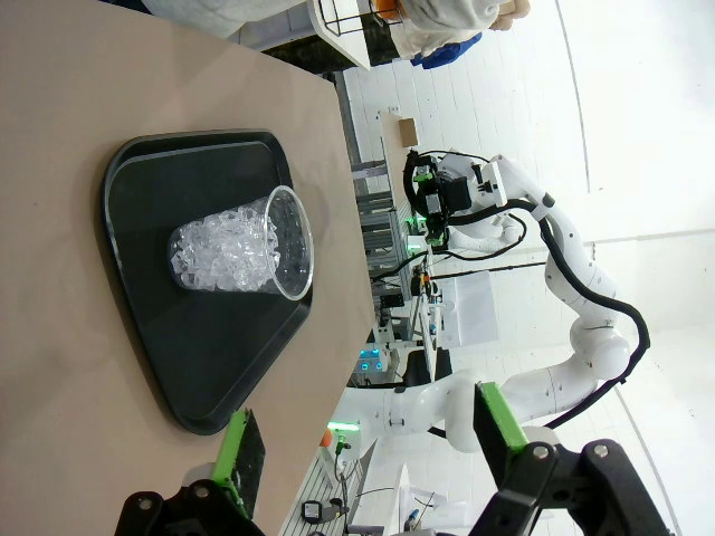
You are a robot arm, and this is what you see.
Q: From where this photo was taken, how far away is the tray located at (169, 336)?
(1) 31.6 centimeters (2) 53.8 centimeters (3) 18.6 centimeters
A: 1
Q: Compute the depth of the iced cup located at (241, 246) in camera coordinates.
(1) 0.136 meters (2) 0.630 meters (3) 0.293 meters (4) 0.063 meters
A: 3
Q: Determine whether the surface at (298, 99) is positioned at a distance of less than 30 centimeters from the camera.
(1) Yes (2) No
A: 2
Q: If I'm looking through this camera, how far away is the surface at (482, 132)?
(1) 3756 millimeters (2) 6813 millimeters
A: 1
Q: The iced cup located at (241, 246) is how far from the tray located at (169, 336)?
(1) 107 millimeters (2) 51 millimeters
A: 1
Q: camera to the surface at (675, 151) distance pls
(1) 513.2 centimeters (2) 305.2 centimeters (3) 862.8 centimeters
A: 2
